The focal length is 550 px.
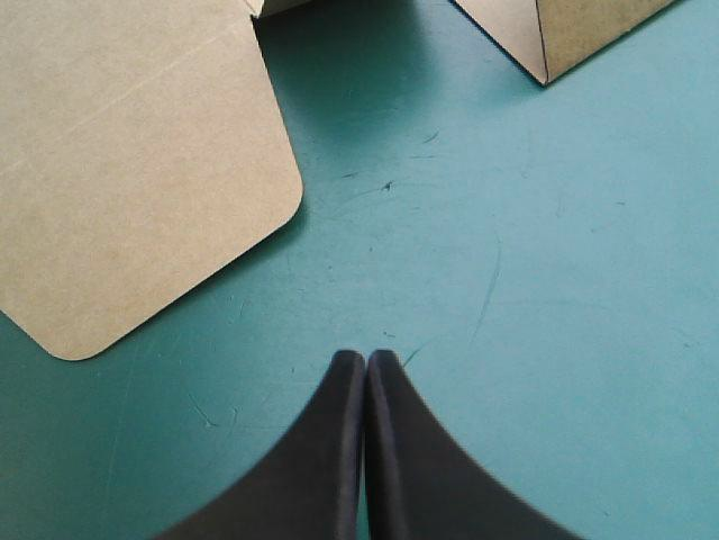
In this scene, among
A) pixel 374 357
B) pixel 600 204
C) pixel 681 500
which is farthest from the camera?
pixel 600 204

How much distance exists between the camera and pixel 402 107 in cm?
26.2

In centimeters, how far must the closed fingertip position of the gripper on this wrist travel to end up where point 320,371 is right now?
9.6

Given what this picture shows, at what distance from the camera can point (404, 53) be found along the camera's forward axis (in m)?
0.274

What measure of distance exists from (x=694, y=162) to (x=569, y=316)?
0.096m

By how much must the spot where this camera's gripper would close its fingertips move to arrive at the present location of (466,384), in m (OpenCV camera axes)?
(0.040, 0.022, 0.091)

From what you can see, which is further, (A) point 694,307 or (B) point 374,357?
(A) point 694,307

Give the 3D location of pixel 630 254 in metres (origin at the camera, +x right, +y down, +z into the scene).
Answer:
(0.113, 0.005, 0.233)

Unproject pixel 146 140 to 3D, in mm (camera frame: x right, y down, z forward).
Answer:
(-97, -47, 255)

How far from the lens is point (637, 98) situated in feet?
0.861

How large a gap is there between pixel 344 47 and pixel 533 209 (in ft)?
0.400

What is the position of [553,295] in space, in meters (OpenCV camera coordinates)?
(0.079, 0.021, 0.226)

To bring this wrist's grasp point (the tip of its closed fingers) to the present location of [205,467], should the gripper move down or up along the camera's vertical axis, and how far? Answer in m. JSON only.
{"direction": "down", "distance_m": 0.049}

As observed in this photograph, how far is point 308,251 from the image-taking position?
0.235 metres

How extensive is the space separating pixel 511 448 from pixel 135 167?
196 millimetres

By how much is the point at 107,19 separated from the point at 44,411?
0.624ft

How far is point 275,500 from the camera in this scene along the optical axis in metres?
0.067

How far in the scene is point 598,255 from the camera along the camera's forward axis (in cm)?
23.3

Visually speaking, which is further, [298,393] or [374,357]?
[298,393]

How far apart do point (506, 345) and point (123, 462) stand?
0.492ft

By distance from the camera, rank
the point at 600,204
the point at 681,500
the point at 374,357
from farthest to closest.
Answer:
the point at 600,204 → the point at 681,500 → the point at 374,357

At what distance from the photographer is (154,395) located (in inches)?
8.40

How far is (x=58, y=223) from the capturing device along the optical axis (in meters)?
0.240

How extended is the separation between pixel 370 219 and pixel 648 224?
0.118 meters

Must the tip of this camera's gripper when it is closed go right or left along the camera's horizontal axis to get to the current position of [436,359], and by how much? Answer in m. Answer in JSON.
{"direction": "right", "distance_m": 0.029}

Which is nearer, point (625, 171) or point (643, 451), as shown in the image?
point (643, 451)

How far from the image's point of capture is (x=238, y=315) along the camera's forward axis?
22.5cm
